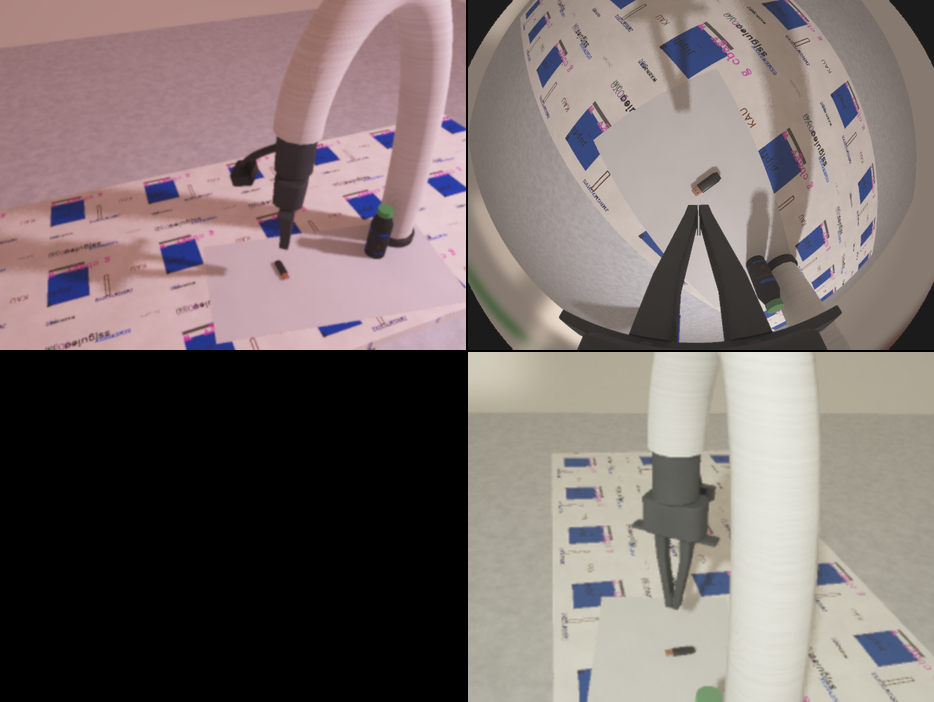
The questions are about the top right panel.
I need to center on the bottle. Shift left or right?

right

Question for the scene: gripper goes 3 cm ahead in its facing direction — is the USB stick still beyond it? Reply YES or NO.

YES

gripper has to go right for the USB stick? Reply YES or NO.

YES

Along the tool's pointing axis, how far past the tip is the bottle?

1.3 cm

